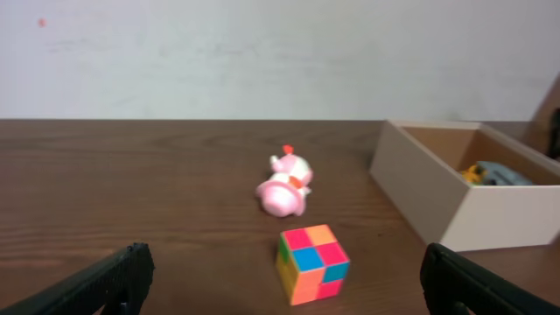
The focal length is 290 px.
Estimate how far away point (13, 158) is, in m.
0.406
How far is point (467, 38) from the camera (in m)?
0.667
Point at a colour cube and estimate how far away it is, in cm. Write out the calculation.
Position in the image: (311, 258)
Edges: (304, 228), (321, 297)
Span in pixels = √((321 − 304)² + (297 − 228)²) = 71 px
Actual span ≈ 6.6 cm
Depth = focal length × actual span / span in pixels = 290 × 6.6 / 71 = 27.0 cm
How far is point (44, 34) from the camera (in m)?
0.458
